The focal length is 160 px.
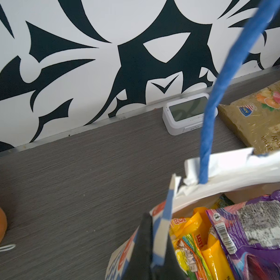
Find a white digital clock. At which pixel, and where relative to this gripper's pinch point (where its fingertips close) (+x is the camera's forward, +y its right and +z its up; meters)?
[186,114], offset (0.298, 0.116, 0.110)

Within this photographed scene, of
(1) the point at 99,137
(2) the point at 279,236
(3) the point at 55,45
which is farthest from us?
(1) the point at 99,137

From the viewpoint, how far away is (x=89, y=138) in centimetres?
43.2

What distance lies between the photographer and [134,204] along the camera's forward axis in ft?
1.138

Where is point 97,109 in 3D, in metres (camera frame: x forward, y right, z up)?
(0.453, -0.119, 0.082)

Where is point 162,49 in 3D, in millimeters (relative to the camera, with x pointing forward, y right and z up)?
(372, 57, 208)

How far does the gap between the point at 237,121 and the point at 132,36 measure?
0.305 meters

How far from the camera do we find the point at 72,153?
0.413 meters

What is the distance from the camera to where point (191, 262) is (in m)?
0.210

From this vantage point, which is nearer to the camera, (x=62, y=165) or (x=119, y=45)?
(x=119, y=45)

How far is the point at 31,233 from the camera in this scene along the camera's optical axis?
1.098 feet

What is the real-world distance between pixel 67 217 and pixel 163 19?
1.439 ft

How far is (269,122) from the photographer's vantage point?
351mm

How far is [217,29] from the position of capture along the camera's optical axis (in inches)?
14.86

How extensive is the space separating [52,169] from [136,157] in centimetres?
20.6

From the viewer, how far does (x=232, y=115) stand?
373 millimetres

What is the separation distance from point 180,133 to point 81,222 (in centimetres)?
30.1

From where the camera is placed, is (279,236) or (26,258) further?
(26,258)
